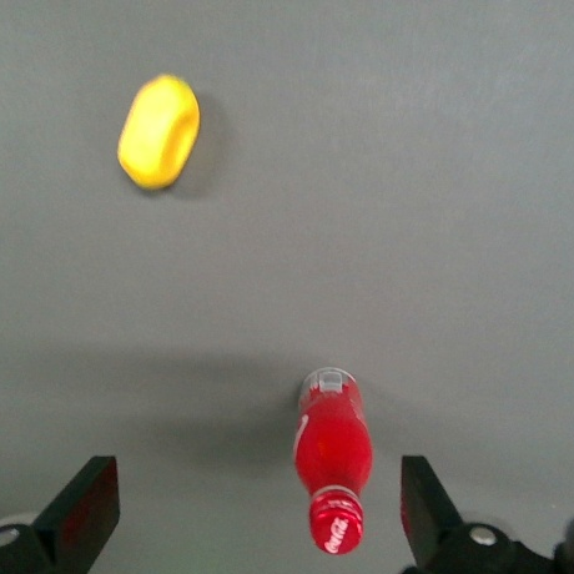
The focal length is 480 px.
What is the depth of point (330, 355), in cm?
40.4
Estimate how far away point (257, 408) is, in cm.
41.6
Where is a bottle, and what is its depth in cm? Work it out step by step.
Pixel: (332, 437)
Endpoints: (295, 461), (371, 461)
Apparent size = 371 - 295 = 76 px
True size ≈ 4.5 cm
Depth = focal length * true size / apparent size = 480 * 4.5 / 76 = 28.4 cm
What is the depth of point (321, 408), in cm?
32.1
